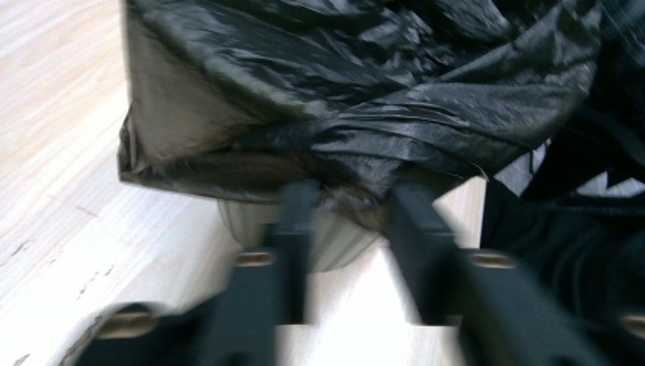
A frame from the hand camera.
the camera and the spot at pixel column 233, row 279 more than 4 centimetres apart? yes
Camera distance of the spot at pixel column 456, row 254? About 7.1 centimetres.
What's the camera depth reading for the spot at pixel column 479, row 205? 34.7 centimetres or so.
how far is it the spot at pixel column 233, row 279 to the spot at pixel column 419, row 155 They're about 5.4 centimetres apart.
camera to the spot at pixel column 142, row 291 distance pls Somewhere near 24.0 centimetres.
